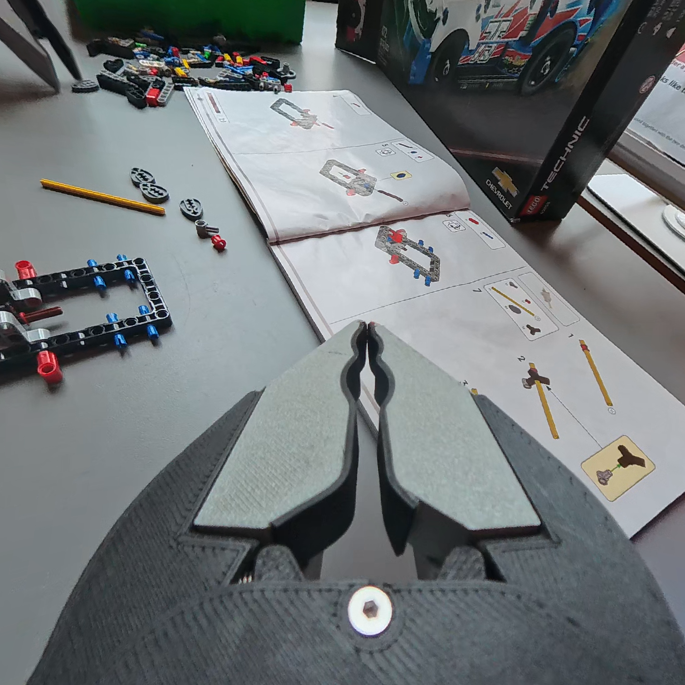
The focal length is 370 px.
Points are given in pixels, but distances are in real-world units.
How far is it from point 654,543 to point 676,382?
0.129 metres

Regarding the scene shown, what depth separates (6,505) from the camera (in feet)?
0.521

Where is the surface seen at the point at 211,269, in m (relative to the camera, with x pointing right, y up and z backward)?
(-0.087, 0.048, -0.258)

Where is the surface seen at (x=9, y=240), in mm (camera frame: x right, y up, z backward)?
(-208, 63, -251)

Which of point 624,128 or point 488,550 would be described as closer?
point 488,550

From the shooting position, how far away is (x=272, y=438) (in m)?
0.082

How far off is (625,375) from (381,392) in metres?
0.222

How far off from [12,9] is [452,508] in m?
0.493

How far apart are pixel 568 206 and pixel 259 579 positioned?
407 millimetres

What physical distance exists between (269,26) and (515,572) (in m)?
0.672

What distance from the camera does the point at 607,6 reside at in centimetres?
23.7

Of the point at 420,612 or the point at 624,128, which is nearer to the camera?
the point at 420,612

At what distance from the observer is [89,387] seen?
0.195m

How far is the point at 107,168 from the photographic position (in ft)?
1.025

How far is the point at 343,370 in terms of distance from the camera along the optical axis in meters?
0.105

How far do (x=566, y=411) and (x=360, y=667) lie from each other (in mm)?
217

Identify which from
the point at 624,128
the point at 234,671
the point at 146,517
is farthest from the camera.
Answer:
the point at 624,128

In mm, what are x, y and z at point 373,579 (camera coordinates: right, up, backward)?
(14, -103, -152)

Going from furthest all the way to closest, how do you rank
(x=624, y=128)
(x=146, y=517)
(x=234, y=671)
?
(x=624, y=128) → (x=146, y=517) → (x=234, y=671)

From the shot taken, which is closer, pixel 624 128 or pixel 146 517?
pixel 146 517

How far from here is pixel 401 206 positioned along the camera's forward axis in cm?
31.0

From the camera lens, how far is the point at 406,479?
2.79 inches

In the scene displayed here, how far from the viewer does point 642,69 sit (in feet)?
0.831
